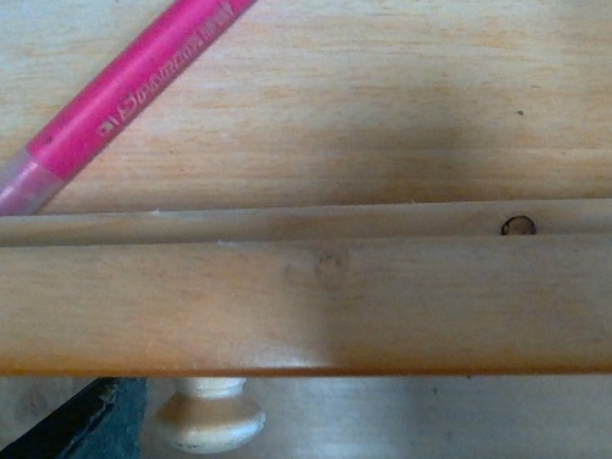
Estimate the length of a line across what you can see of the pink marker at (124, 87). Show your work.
Actual size: about 1.3 cm
Edges: (106, 68), (143, 106)
Size in pixels = sqrt((143 - 106)^2 + (106 - 68)^2) = 53 px
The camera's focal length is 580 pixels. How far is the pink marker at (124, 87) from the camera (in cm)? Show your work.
Depth = focal length * actual size / size in pixels = 580 * 1.3 / 53 = 14.2 cm
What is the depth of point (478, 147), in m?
0.150
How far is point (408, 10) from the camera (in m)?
0.159
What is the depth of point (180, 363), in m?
0.073
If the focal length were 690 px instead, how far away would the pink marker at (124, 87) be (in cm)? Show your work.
Depth = focal length * actual size / size in pixels = 690 * 1.3 / 53 = 16.9 cm
